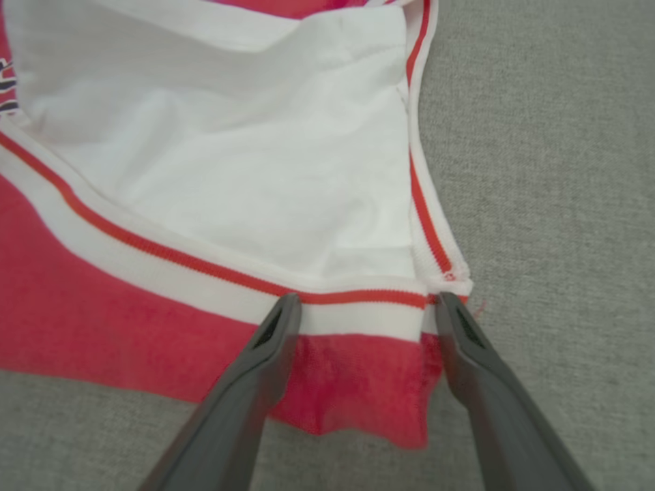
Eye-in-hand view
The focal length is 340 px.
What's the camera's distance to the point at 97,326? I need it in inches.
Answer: About 4.5 in
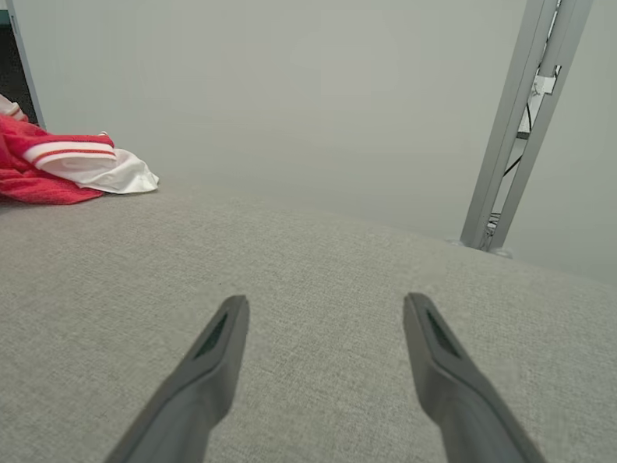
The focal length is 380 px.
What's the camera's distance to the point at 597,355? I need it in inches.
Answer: About 8.2 in
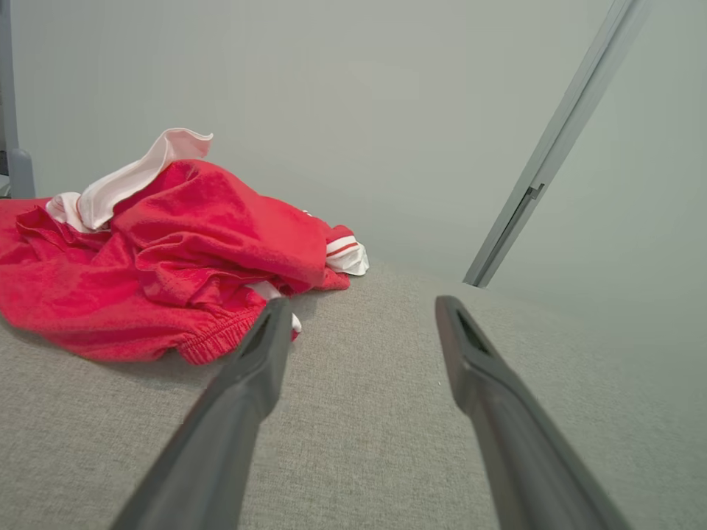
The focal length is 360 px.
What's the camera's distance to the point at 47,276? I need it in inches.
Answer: About 9.8 in
